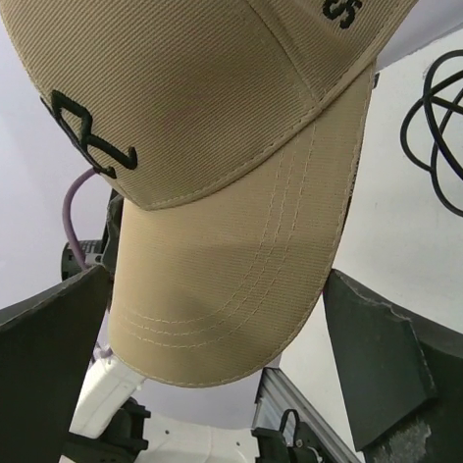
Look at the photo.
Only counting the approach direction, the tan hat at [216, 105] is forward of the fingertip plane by 1.6 centimeters.
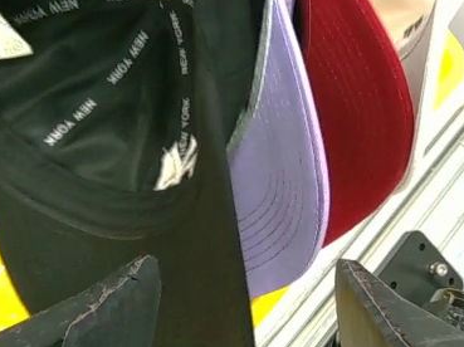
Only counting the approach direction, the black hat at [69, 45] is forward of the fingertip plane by 17.3 centimeters.
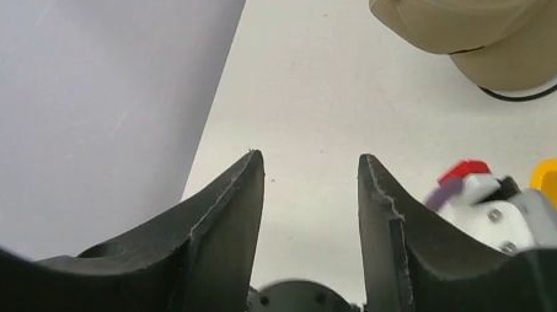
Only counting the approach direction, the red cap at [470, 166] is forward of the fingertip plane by 3.5 centimeters.
